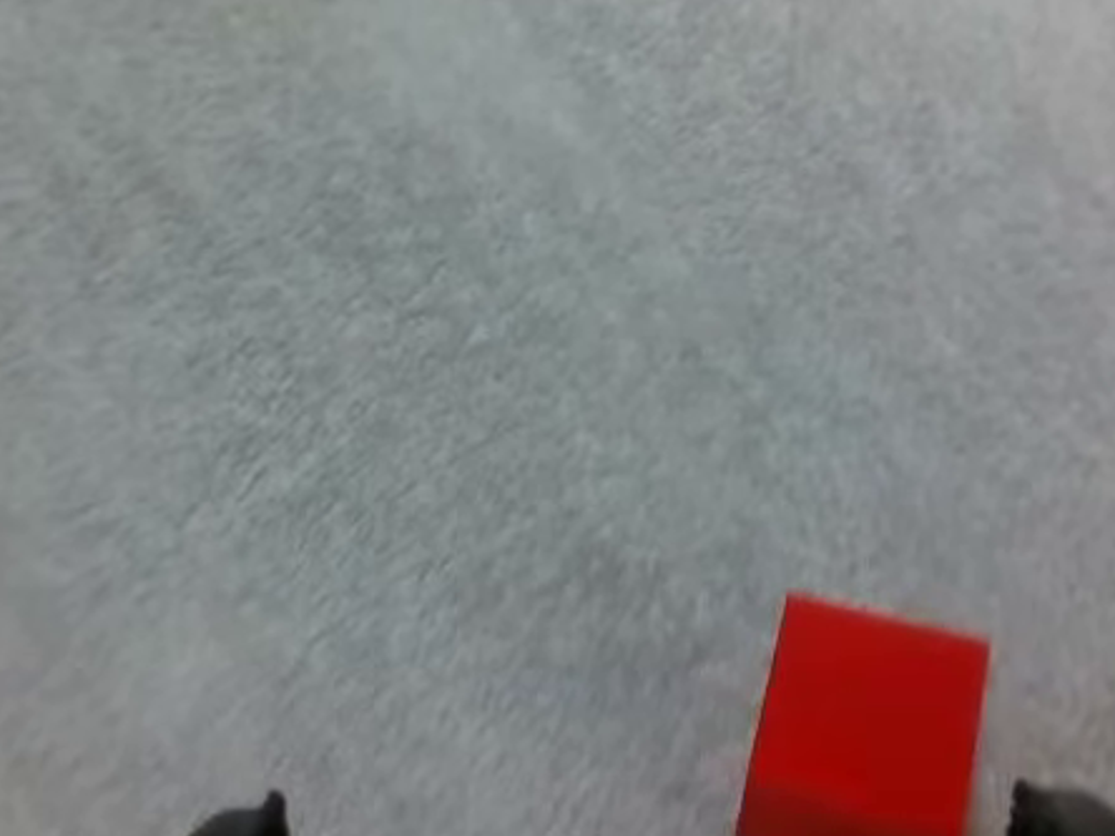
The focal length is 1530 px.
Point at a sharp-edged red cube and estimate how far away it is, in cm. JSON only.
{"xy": [865, 739], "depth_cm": 28.0}
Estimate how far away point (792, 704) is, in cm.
28.4
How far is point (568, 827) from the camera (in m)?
0.314
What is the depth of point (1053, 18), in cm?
41.6
